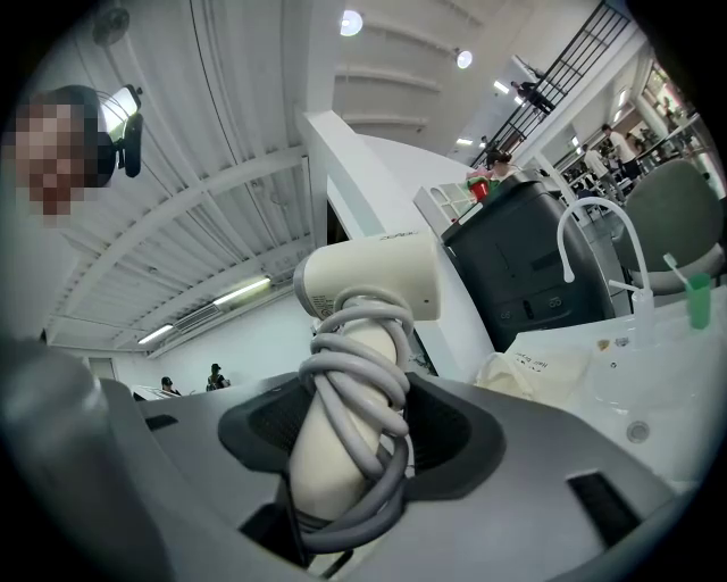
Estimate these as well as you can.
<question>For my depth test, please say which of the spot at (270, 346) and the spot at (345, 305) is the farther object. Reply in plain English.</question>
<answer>The spot at (270, 346) lies farther out.</answer>
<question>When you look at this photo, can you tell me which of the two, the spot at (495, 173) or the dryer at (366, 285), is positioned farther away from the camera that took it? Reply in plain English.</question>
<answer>The spot at (495, 173) is more distant.</answer>
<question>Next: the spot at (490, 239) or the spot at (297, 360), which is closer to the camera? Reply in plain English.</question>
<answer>The spot at (490, 239) is the nearer one.</answer>
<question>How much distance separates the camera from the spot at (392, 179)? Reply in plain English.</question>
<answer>About 85.6 cm from the camera.</answer>
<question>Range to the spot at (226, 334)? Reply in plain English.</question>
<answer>The camera is 337.1 cm from the spot at (226, 334).</answer>
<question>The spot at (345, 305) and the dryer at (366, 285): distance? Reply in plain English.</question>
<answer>About 1.8 cm apart.</answer>
